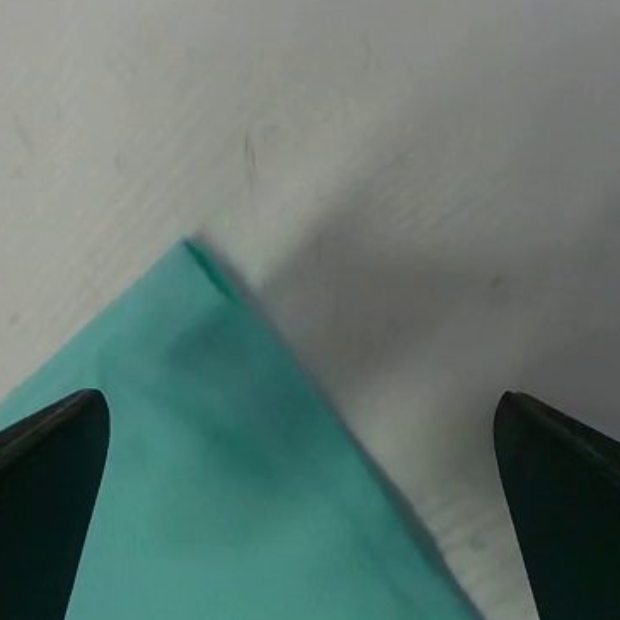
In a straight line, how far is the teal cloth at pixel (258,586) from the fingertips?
5.9 centimeters

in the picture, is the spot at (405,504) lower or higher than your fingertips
lower

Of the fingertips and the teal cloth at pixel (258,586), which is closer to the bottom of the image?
the teal cloth at pixel (258,586)

